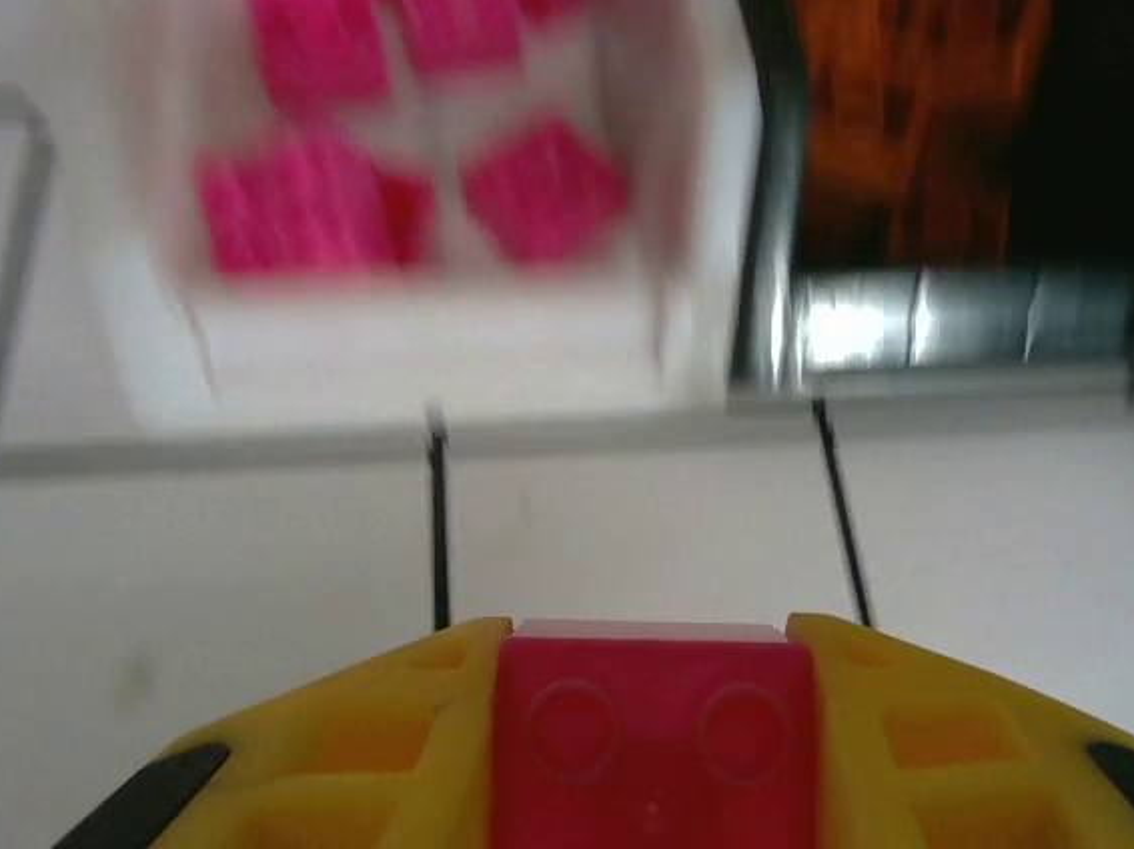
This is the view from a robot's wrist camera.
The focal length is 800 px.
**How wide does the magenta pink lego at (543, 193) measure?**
roughly 3.5 cm

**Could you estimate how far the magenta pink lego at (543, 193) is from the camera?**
Somewhere near 19.9 cm.

